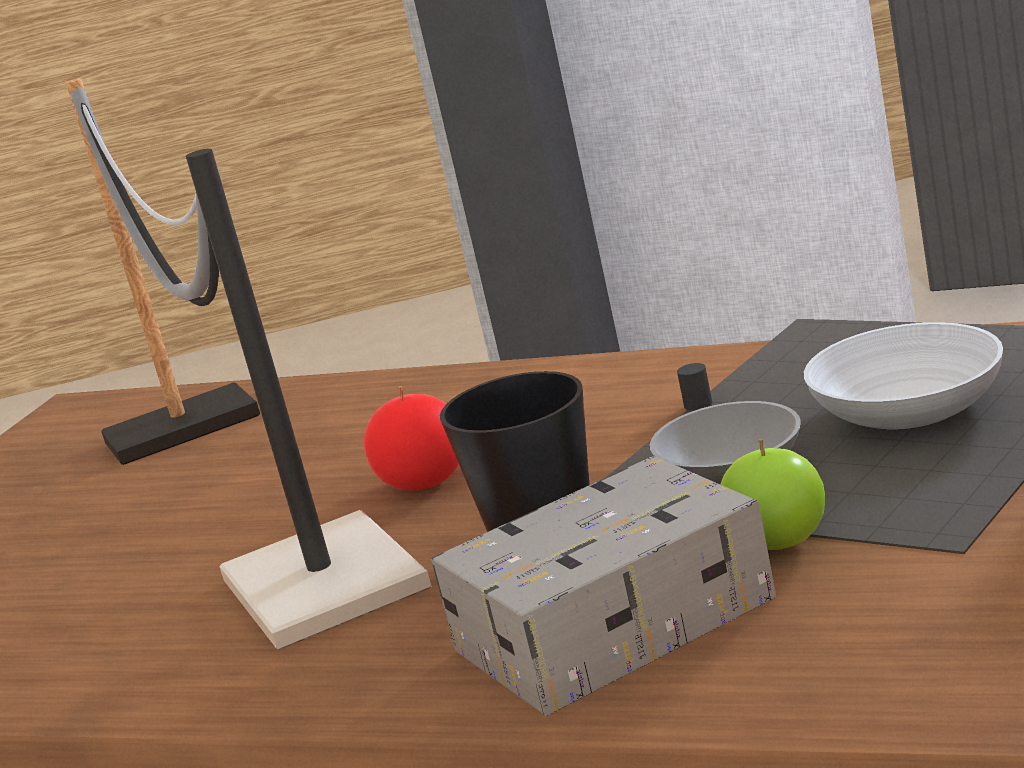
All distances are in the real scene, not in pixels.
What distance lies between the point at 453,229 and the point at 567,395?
357.8cm

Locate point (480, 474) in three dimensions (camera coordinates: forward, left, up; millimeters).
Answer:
(1081, 19, -55)

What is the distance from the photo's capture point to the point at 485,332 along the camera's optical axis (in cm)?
337.2

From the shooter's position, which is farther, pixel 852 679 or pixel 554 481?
pixel 554 481

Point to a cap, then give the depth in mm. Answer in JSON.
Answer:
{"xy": [694, 386], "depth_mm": 1262}

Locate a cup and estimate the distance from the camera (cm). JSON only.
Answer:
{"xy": [523, 452], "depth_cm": 106.4}

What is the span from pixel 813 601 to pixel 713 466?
0.486 ft

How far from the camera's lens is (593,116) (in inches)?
122.61

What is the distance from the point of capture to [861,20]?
114.39 inches

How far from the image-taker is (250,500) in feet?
4.268

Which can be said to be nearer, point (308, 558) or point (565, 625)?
point (565, 625)

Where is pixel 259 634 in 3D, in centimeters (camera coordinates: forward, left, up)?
(109.8, 15.6, -15.5)

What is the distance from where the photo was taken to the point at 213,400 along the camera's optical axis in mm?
1480

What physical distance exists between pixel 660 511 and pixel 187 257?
3.772 m

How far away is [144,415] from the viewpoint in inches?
58.39

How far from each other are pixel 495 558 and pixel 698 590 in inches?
4.45

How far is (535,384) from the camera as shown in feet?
3.725

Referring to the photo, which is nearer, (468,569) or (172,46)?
(468,569)

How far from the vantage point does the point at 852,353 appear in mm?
1232
